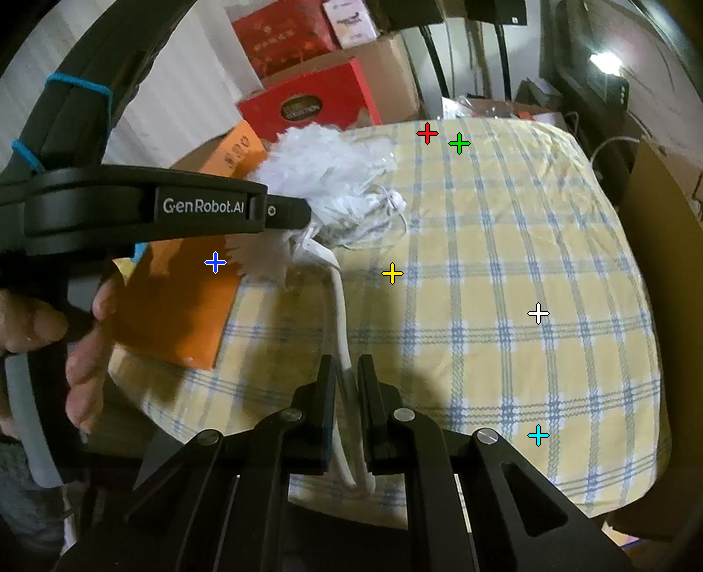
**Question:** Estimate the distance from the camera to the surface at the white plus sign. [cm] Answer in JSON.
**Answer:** {"value_cm": 13.7}

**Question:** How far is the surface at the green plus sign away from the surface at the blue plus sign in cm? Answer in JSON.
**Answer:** {"value_cm": 27.3}

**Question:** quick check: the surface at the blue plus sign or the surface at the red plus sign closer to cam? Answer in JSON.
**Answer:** {"value": "surface at the blue plus sign"}

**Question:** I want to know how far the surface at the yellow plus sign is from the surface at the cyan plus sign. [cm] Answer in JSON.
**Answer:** {"value_cm": 14.4}

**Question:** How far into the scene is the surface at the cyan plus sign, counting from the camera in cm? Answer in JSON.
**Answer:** {"value_cm": 10.2}

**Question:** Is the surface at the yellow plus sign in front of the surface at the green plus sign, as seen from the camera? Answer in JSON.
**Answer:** {"value": true}

